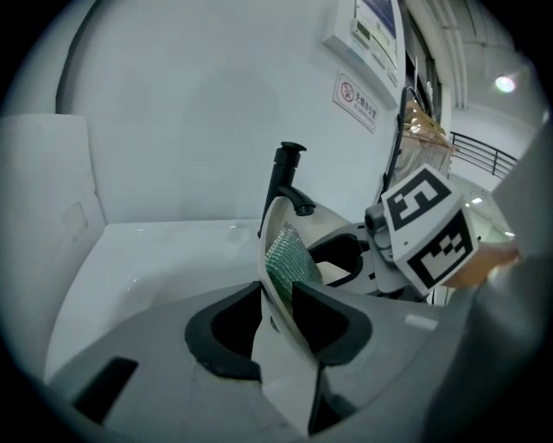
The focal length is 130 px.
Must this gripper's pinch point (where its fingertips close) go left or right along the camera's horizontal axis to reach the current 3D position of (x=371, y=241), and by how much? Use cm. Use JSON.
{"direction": "right", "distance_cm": 9.2}

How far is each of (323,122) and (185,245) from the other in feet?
1.440

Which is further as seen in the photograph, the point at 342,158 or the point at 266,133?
the point at 342,158

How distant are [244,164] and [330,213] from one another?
22.0cm

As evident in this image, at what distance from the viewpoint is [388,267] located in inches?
3.46

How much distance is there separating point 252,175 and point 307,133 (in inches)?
7.03

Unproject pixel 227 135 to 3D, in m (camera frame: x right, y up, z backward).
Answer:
(-0.100, 0.170, -0.232)

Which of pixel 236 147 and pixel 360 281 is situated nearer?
pixel 360 281

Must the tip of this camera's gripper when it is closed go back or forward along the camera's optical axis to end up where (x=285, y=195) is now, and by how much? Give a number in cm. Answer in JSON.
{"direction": "forward", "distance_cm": 8.7}

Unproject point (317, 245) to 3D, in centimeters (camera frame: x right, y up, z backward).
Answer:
(6.4, -4.1, -19.6)

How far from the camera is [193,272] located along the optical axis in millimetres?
178

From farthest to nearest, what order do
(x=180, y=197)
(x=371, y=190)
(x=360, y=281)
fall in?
(x=371, y=190) > (x=180, y=197) > (x=360, y=281)

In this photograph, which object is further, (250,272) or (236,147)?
(236,147)

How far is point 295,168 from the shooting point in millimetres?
210

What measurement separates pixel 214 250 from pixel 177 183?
16.0 cm

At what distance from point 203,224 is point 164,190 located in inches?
4.38

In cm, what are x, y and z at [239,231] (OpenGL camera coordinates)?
(-8.2, -2.8, -28.4)

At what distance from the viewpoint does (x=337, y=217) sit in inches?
11.03

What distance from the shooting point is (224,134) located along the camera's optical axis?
8.98 inches

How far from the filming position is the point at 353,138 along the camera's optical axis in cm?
36.1

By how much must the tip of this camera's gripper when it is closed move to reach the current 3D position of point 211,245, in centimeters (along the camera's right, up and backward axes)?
(-13.1, 0.3, -12.0)

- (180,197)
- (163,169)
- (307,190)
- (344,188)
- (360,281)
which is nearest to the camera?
(360,281)

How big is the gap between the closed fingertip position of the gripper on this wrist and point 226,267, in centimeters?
13.7

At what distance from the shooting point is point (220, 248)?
0.231m

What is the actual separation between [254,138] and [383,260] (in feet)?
0.991

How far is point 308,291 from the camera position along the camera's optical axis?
82mm

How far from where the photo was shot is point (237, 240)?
262 mm
